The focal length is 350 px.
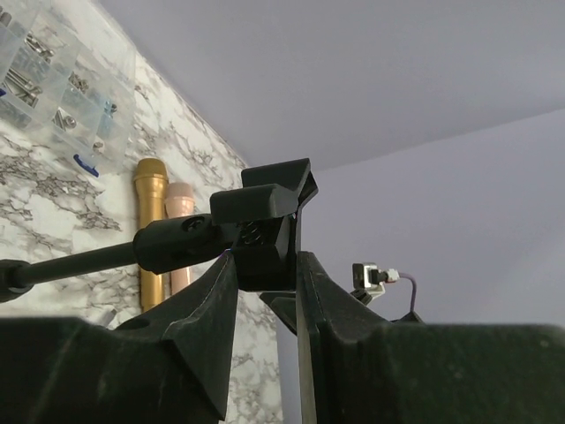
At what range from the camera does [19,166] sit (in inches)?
14.01

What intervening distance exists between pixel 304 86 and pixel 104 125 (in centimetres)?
41.2

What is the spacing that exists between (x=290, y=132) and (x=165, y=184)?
439 mm

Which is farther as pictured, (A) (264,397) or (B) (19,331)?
(A) (264,397)

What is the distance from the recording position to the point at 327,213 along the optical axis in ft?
3.352

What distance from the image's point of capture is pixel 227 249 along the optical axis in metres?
0.141

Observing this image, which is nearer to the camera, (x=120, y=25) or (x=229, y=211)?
(x=229, y=211)

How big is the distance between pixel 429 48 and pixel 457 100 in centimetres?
20.8

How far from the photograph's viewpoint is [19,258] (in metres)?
0.336

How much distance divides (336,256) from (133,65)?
0.669m

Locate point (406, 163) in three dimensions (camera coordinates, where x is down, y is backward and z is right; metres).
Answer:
(-0.150, -0.988, 0.348)

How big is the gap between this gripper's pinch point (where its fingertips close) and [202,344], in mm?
77

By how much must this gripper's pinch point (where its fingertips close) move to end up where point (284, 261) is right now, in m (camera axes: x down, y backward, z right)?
(-0.001, 0.013, 0.006)

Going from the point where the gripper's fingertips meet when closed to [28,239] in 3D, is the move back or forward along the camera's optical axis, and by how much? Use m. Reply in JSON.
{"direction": "forward", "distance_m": 0.199}

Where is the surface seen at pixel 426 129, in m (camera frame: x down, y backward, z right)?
(-0.231, -0.916, 0.378)

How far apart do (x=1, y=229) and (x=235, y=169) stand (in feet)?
1.954

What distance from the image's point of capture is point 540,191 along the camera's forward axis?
2.760 ft

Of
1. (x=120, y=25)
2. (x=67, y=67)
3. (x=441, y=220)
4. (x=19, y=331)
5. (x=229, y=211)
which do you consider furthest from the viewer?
(x=441, y=220)

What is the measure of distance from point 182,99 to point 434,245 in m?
0.701

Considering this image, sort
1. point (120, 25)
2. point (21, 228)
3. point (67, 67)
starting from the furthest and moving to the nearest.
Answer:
point (120, 25) → point (67, 67) → point (21, 228)

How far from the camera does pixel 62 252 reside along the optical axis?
1.249 ft

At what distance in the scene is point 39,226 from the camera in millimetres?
362

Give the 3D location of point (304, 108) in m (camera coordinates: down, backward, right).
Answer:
(-0.247, -0.790, 0.044)

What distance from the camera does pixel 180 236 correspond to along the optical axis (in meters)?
0.162

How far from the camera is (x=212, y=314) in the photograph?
84mm

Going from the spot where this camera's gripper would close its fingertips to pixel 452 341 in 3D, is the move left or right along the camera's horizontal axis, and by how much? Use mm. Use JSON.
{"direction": "right", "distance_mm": 22}
